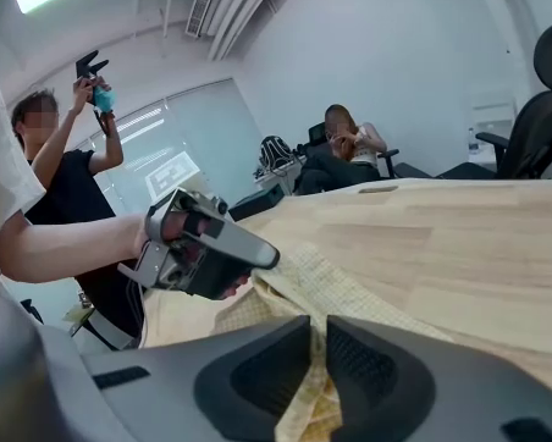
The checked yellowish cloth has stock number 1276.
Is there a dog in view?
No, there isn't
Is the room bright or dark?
Bright
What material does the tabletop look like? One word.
Wood
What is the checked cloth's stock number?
1276
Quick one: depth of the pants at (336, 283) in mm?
216 mm
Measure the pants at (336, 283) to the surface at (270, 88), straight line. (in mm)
2758 mm
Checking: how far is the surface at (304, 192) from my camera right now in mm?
1109 mm
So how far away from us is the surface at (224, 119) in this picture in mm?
2547 mm
